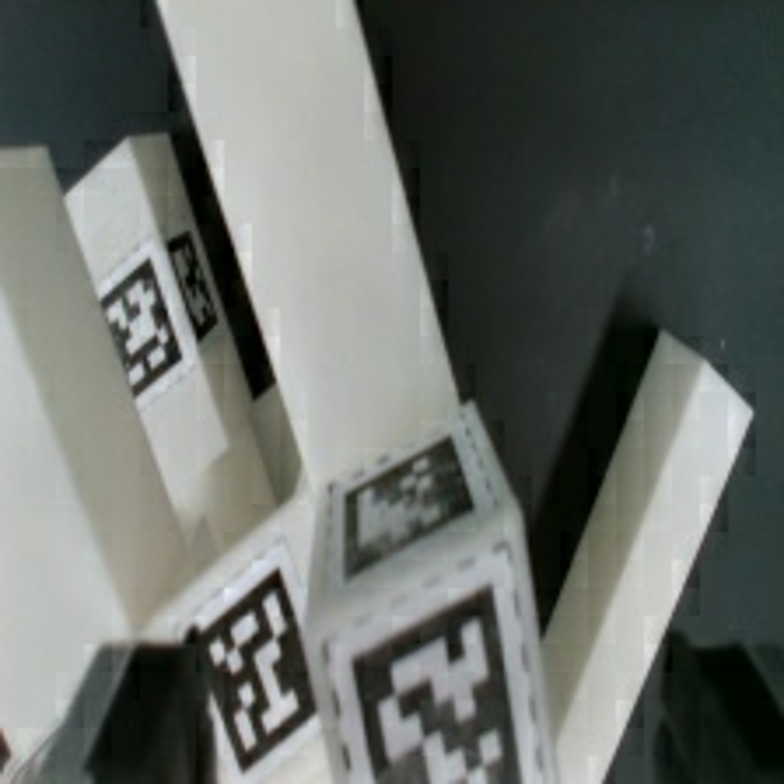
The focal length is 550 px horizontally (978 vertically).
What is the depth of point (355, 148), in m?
0.097
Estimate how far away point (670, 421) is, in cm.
18.5
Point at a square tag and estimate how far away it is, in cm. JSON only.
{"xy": [250, 638], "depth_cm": 11.3}
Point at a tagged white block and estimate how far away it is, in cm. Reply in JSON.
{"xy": [421, 635], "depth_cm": 7.3}
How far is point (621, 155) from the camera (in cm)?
19.7
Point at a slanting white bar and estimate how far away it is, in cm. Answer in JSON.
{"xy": [684, 432], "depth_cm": 18.1}
